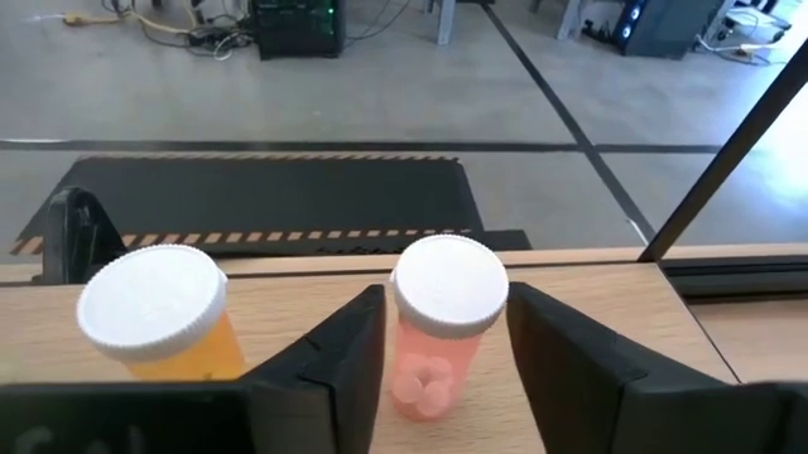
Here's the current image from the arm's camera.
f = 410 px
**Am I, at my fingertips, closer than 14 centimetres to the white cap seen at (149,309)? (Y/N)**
Y

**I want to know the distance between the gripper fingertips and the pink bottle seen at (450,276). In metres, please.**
approximately 0.015 metres

